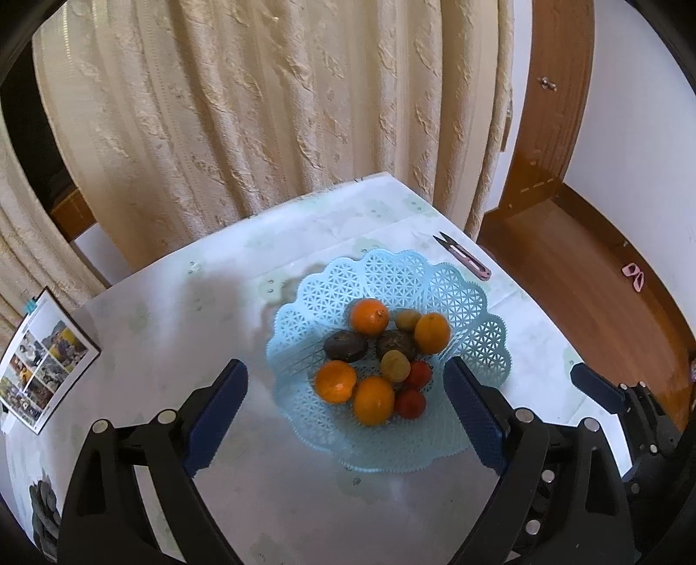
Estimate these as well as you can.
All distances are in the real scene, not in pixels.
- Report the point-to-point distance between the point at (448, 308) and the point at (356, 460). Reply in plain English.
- Best guess: 0.175m.
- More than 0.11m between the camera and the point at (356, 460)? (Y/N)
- Y.
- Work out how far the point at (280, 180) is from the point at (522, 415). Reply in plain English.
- ~0.702m
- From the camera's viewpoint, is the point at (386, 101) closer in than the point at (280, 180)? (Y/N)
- Y.
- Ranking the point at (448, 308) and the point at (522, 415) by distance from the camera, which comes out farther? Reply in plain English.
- The point at (448, 308) sits farther back.
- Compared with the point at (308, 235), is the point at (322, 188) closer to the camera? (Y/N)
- N.
